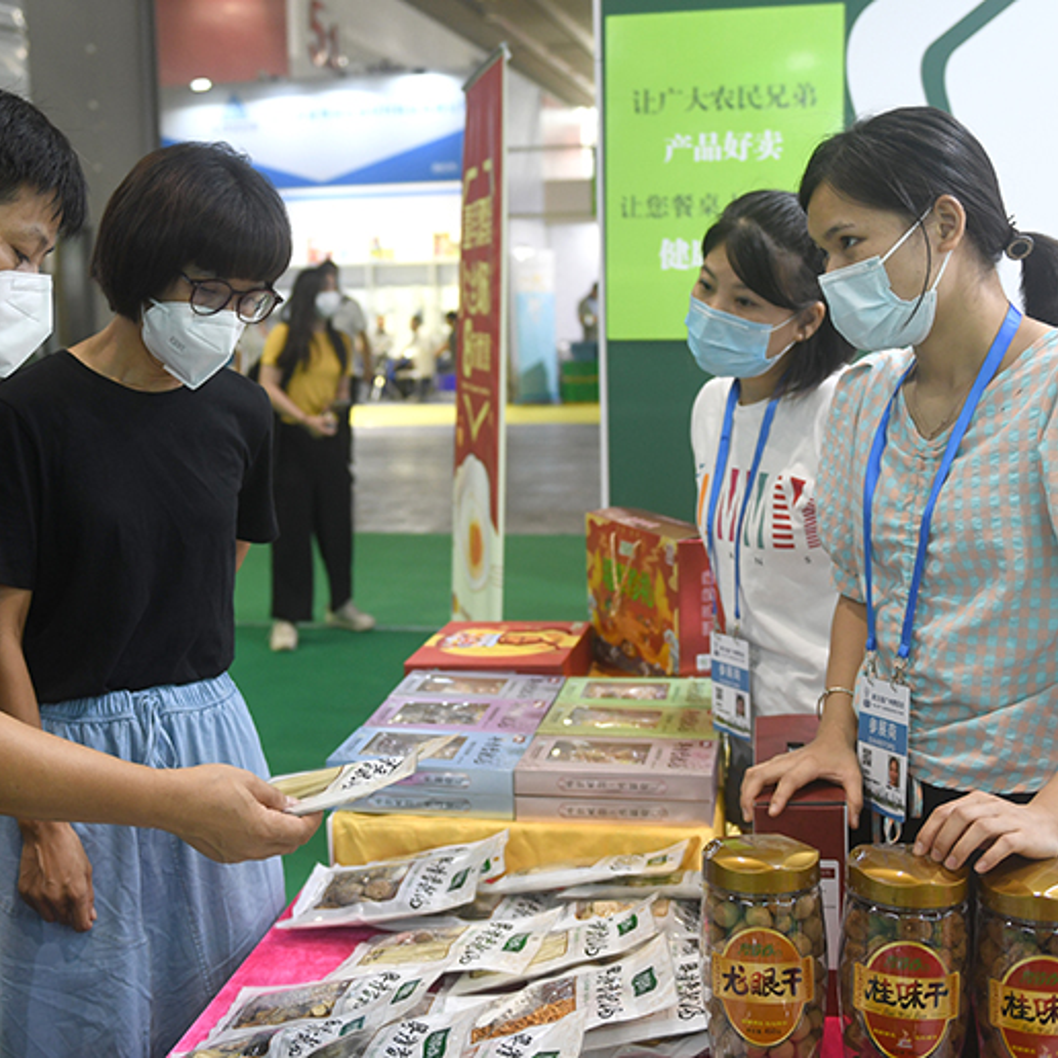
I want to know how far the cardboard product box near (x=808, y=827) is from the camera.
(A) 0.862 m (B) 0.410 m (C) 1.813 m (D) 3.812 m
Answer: C
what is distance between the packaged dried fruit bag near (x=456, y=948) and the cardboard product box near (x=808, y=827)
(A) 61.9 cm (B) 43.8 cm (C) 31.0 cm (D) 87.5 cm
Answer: B
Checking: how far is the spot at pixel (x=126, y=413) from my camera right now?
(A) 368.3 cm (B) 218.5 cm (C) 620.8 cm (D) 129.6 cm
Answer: B
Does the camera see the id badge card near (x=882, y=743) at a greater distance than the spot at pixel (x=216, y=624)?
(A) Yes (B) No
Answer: B
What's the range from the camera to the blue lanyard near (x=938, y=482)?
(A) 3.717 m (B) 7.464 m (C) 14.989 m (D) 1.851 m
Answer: D
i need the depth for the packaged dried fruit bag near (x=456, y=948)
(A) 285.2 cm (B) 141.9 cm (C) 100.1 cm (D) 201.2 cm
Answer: D
